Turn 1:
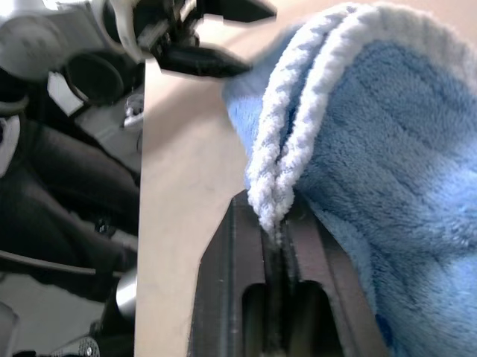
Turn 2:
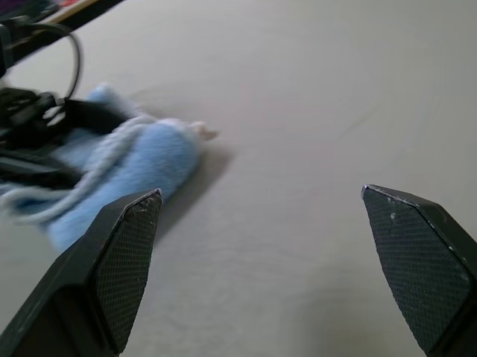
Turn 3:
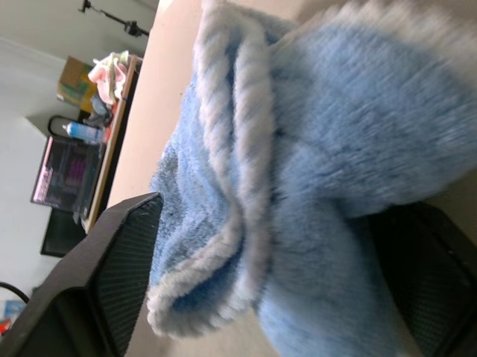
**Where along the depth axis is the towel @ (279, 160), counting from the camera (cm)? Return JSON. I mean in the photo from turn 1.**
{"value_cm": 7.0}

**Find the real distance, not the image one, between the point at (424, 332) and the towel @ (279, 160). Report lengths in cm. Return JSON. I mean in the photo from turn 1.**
{"value_cm": 6.2}

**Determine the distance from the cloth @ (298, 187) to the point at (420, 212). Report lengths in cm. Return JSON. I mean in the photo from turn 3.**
{"value_cm": 3.2}

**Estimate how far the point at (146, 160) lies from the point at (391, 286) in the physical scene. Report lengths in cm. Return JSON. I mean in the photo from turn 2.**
{"value_cm": 15.0}

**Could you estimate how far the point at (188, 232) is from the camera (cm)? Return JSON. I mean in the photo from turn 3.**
{"value_cm": 9.7}

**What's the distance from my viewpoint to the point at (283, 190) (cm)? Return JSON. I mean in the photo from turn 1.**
{"value_cm": 6.8}

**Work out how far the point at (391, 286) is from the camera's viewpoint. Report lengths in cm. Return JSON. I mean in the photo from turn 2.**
{"value_cm": 8.4}

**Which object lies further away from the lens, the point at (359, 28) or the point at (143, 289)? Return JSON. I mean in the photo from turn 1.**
{"value": "point at (143, 289)"}

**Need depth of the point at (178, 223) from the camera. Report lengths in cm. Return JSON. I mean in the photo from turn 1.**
{"value_cm": 23.0}

